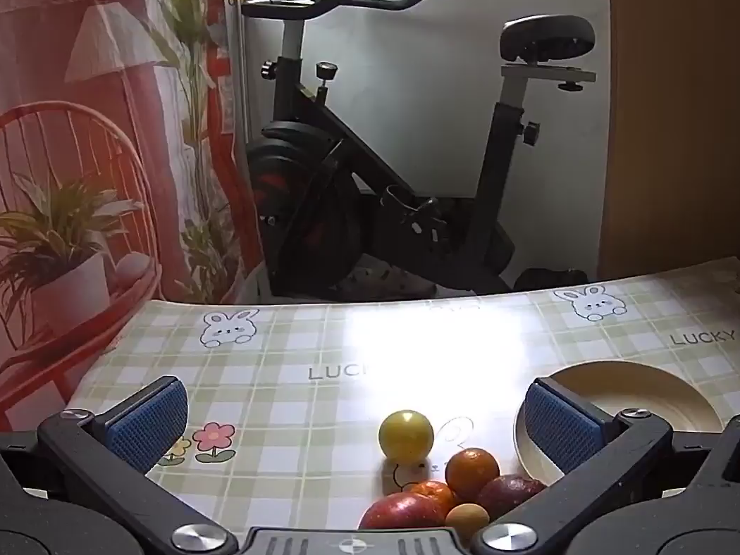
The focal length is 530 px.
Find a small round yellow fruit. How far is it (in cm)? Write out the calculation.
Location: (405, 432)
Opposite edges: (378, 437), (433, 437)
Size in the image = 433 - 378 = 55 px
Physical size ≈ 4.5 cm
Distance = focal length · physical size / size in the image = 530 · 4.5 / 55 = 43.4 cm
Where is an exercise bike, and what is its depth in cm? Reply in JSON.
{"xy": [307, 165], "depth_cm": 135.7}
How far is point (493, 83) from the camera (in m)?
1.339
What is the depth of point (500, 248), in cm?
125.4
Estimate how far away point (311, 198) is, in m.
1.372
